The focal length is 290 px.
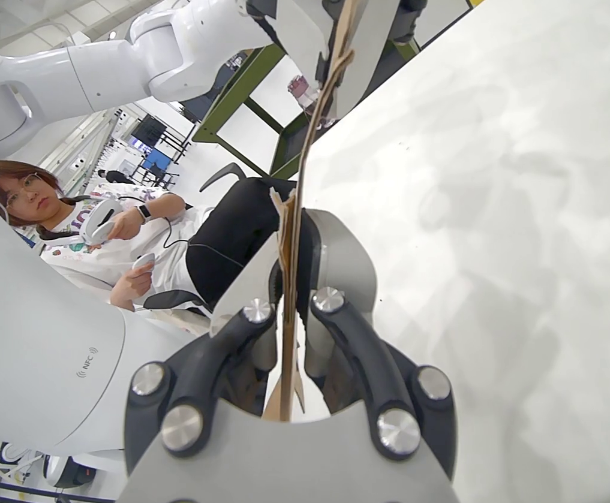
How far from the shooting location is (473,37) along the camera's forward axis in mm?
360

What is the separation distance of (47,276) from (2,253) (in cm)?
6.9

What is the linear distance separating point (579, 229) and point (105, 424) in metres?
0.567

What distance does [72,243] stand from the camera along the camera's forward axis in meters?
0.828

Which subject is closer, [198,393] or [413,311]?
[198,393]

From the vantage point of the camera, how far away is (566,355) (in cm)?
18.0

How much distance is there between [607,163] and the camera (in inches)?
7.72

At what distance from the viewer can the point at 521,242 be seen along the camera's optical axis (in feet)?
0.750

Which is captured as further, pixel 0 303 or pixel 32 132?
pixel 32 132

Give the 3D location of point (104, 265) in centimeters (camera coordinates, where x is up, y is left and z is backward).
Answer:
(-4.3, 60.4, -84.6)

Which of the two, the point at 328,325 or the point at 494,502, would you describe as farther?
the point at 494,502

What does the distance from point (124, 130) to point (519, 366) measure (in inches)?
236.81

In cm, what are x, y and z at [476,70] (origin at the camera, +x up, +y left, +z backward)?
(23.2, -22.1, -33.4)

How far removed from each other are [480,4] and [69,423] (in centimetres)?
82.0

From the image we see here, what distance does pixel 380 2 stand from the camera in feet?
0.333

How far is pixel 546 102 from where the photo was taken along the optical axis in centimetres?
25.0

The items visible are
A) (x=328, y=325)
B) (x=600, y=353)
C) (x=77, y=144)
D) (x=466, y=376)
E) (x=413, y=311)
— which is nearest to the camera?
(x=328, y=325)

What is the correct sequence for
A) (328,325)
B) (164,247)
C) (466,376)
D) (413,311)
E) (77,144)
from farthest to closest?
(77,144), (164,247), (413,311), (466,376), (328,325)

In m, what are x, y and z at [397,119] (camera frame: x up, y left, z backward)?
(0.206, -0.143, -0.420)

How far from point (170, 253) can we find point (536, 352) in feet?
2.945

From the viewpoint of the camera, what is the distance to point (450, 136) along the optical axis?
329 millimetres

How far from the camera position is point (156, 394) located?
0.063 m

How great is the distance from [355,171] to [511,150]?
0.224 m
